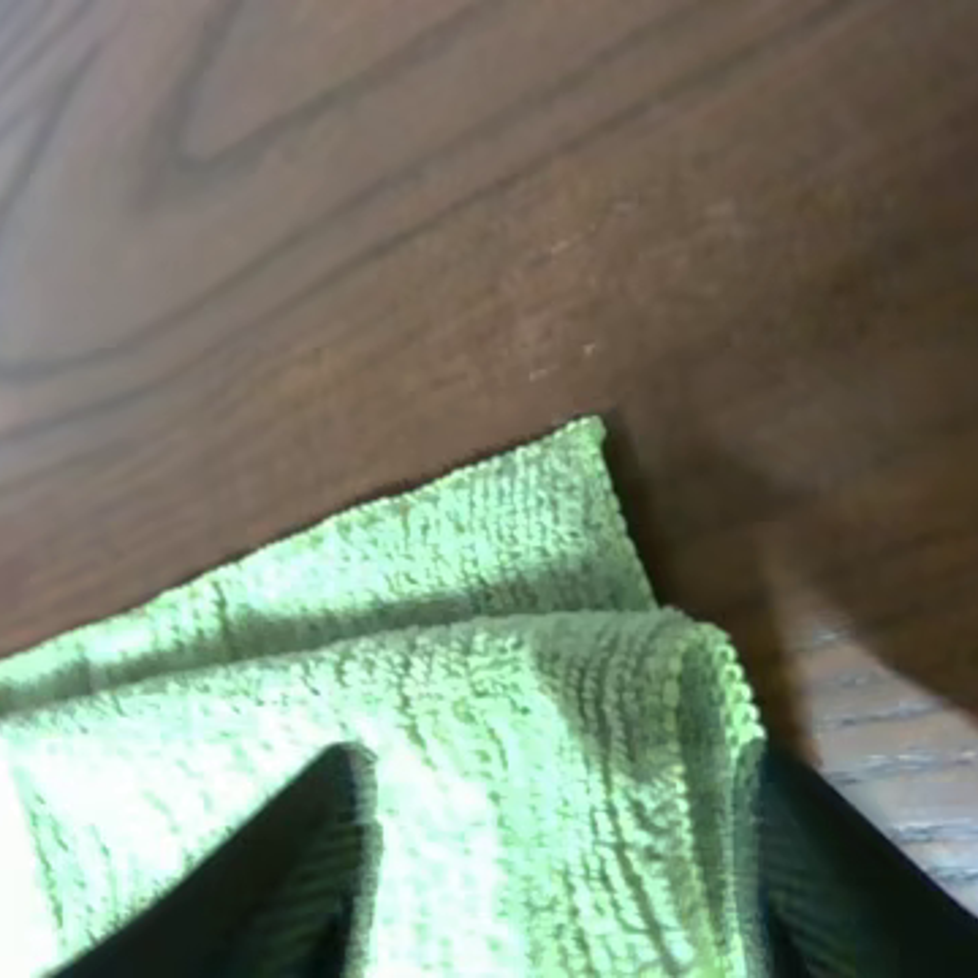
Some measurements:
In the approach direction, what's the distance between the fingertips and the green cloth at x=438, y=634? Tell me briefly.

Approx. 3.8 centimeters.

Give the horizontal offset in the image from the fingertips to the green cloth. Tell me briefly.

Roughly 1.6 centimeters to the left.

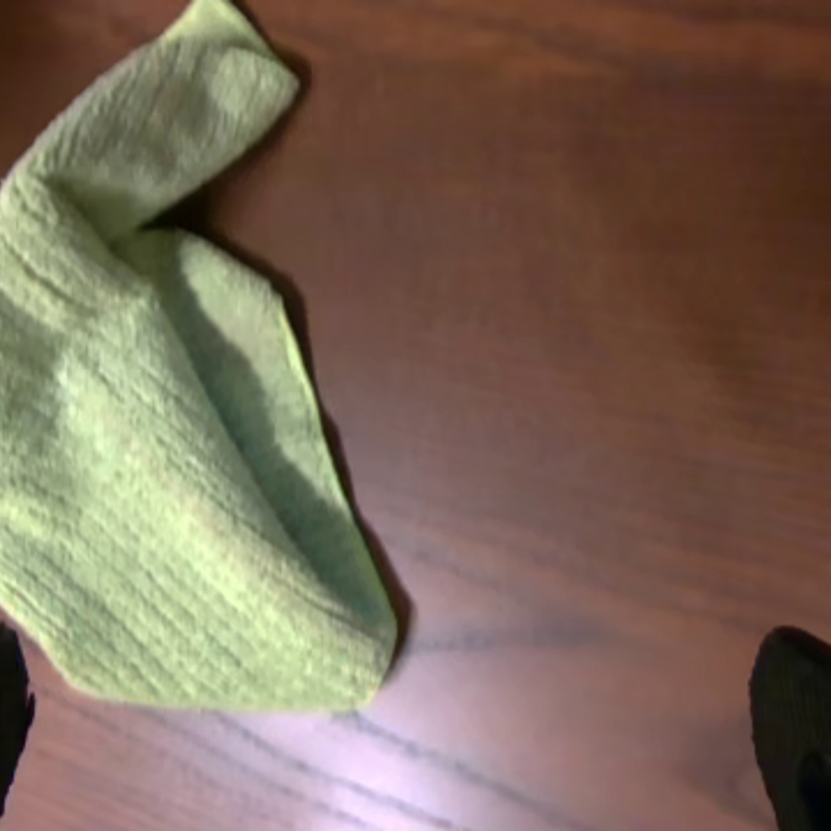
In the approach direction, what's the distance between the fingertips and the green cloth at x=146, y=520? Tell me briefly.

Approx. 15.1 centimeters.

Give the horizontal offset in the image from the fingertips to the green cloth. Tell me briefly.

Roughly 8.2 centimeters to the left.

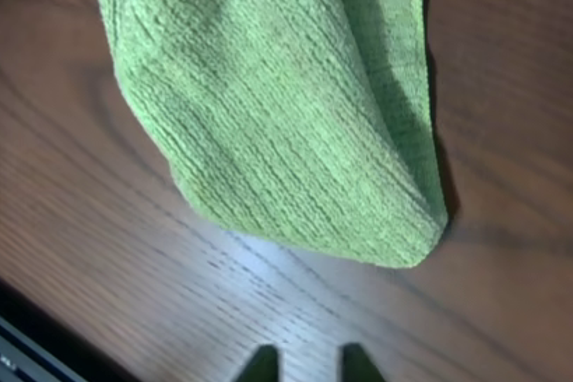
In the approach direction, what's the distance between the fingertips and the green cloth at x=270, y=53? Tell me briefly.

Approx. 14.2 centimeters.

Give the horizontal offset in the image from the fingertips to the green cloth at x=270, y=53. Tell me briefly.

Roughly 1.6 centimeters to the left.

